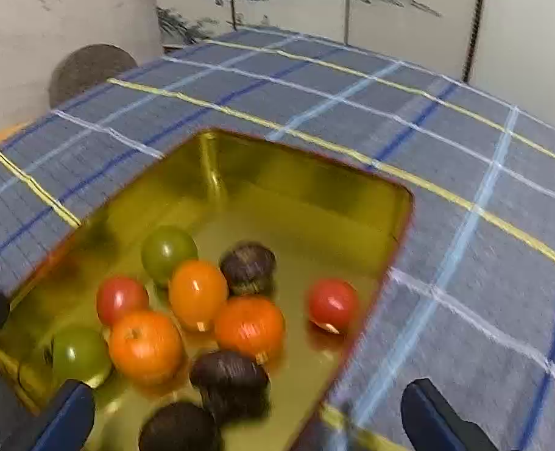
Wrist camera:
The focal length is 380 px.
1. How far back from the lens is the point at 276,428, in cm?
It's 17.3 centimetres away.
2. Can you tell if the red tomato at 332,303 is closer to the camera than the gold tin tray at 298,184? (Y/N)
Y.
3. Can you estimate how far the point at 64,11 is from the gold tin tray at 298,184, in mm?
Roughly 1627 millimetres.
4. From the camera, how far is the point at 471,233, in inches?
Estimated at 11.0 inches.
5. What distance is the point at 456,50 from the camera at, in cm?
78.7 centimetres.
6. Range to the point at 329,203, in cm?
Somewhere near 28.5 centimetres.
